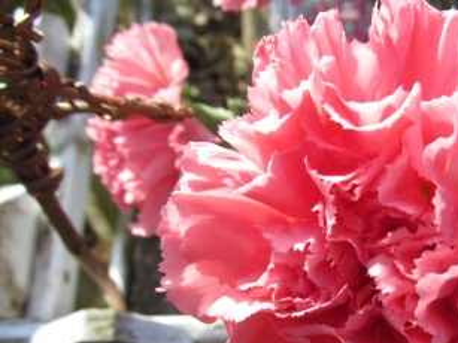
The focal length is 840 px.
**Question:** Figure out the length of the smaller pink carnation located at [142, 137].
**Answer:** around 6.1 cm

